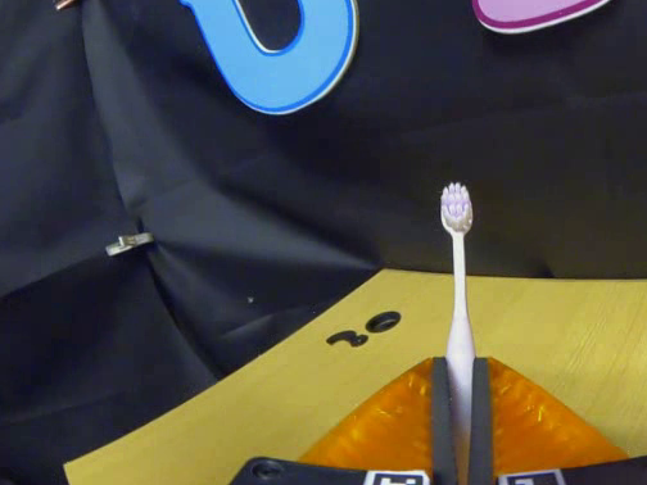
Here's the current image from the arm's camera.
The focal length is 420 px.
### Is the surface at 529,5 at a shallower depth than the surface at 105,213? Return a boolean.
True

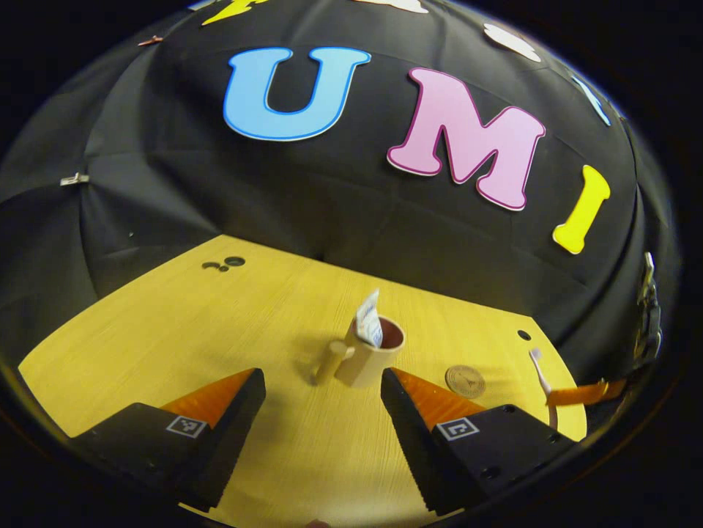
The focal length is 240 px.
### Is the small square black-and-white marker tag at 185,426 at a shallower depth than the surface at 468,290? Return a boolean.
True

